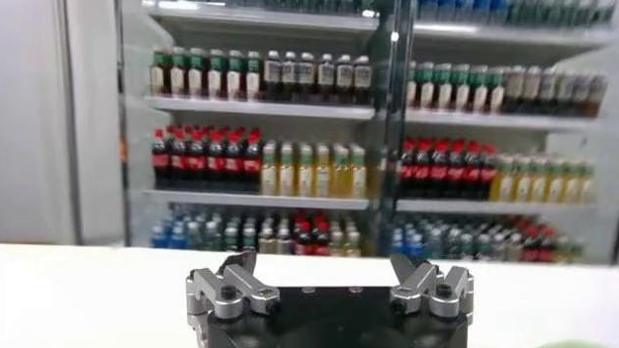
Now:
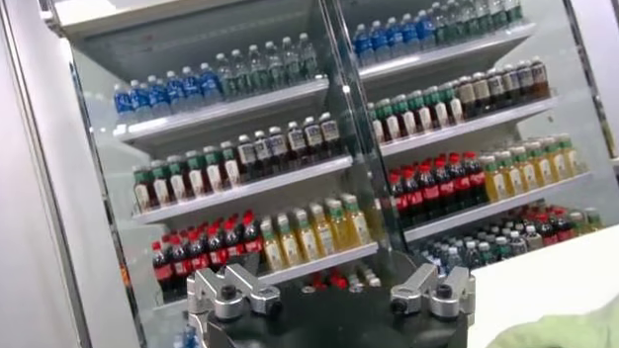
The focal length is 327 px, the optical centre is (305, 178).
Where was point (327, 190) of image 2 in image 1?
[339, 135]
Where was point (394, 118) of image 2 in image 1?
[430, 85]
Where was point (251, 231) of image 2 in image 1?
[253, 150]
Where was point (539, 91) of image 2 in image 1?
[588, 109]
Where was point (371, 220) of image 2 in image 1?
[370, 178]
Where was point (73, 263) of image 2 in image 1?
[76, 123]
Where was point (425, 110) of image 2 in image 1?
[465, 88]
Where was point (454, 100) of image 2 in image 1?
[498, 88]
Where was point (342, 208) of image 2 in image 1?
[348, 157]
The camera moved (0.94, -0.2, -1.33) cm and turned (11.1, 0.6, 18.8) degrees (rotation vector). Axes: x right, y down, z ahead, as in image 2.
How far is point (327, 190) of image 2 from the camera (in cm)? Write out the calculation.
Same point in image 1: (339, 135)
Lens distortion: small
Corrected for the turn = (339, 135) rotated by (-11.1, -0.6, -18.8) degrees = (330, 189)
Parallax in x = 330 - 327 = 3 px, too small to triangulate
Depth by eye ~ 155.2 cm
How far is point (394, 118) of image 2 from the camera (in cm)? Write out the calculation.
Same point in image 1: (430, 85)
Lens distortion: small
Corrected for the turn = (430, 85) rotated by (-11.1, -0.6, -18.8) degrees = (396, 117)
Parallax in x = 396 - 394 = 2 px, too small to triangulate
Depth by eye ~ 136.4 cm
